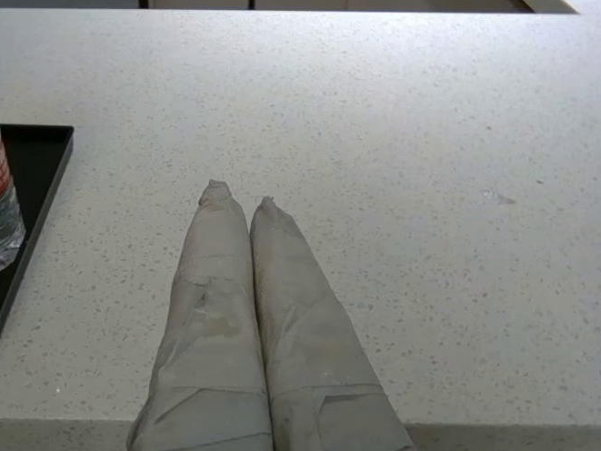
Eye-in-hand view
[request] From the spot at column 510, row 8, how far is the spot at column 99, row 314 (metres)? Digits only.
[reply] 0.983
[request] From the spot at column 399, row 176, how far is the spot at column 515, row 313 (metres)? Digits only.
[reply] 0.157
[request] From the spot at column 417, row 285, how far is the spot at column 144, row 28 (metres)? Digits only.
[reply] 0.489
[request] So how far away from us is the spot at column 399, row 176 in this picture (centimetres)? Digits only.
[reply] 52.3
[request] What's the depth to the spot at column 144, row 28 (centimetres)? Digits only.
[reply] 71.6
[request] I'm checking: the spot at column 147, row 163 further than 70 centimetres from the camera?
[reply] No.
